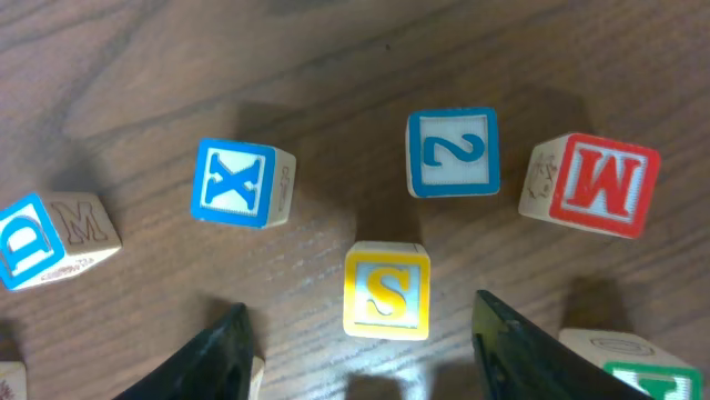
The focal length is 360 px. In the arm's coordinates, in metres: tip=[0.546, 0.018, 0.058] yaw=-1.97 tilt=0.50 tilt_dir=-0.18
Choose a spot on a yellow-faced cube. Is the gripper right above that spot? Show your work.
Yellow-faced cube: pixel (388, 267)
Going straight down, the gripper lands at: (362, 303)
Error right in the image ≈ 0.010 m
Error up in the image ≈ 0.013 m
Image right, in the arm's axes = (cos(yaw), sin(yaw)) = (cos(-1.97), sin(-1.97)) = (-0.389, -0.921)
Image up, in the arm's axes = (-sin(yaw), cos(yaw)) = (0.921, -0.389)
Move = error right · image right + error up · image up = 0.010 · (-0.389, -0.921) + 0.013 · (0.921, -0.389) = (0.008, -0.014) m
New position = tip + move = (0.546, 0.018) + (0.008, -0.014) = (0.554, 0.004) m
Distance to move = √(0.008² + (-0.014)²) = 0.016 m
Lined up (within 0.02 m)? 0.016 < 0.02, so yes
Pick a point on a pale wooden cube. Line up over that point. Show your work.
Pale wooden cube: pixel (619, 351)
Going straight down, the gripper lands at: (362, 303)
Error right in the image ≈ 0.089 m
Error up in the image ≈ -0.016 m
Image right, in the arm's axes = (cos(yaw), sin(yaw)) = (cos(-1.97), sin(-1.97)) = (-0.389, -0.921)
Image up, in the arm's axes = (-sin(yaw), cos(yaw)) = (0.921, -0.389)
Move = error right · image right + error up · image up = 0.089 · (-0.389, -0.921) + (-0.016) · (0.921, -0.389) = (-0.049, -0.076) m
New position = tip + move = (0.546, 0.018) + (-0.049, -0.076) = (0.497, -0.058) m
Distance to move = √((-0.049)² + (-0.076)²) = 0.090 m
Lined up before the move (within 0.02 m)? 0.090 ≥ 0.02, so no
